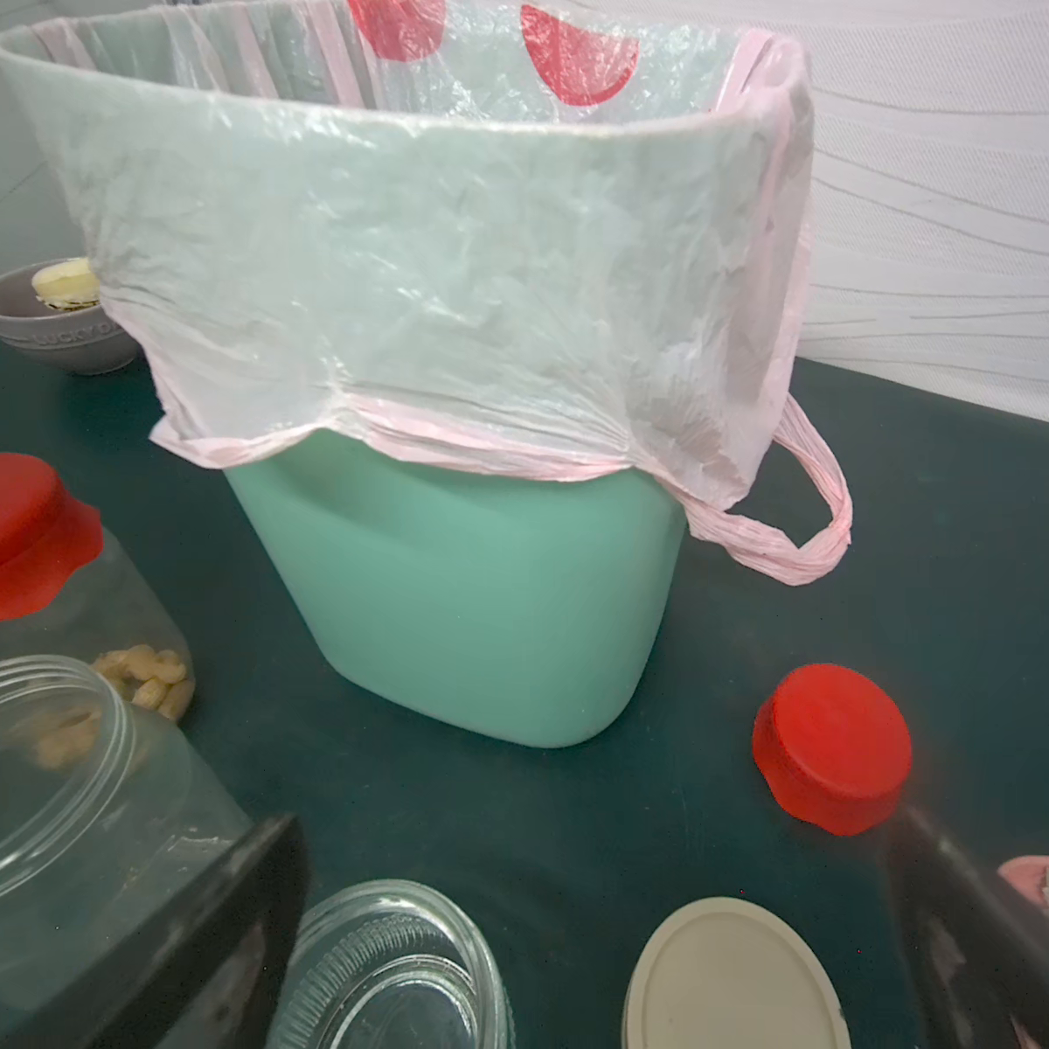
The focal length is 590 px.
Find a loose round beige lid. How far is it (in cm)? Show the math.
Position in the image: (734, 975)
Opposite edges: (633, 972), (825, 972)
Apparent span = 825 - 633 = 192 px
Actual span: about 7.4 cm
Depth = focal length * actual span / apparent span = 590 * 7.4 / 192 = 22.7 cm
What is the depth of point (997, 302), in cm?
52.3
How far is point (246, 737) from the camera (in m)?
0.30
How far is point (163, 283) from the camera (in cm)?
14.4
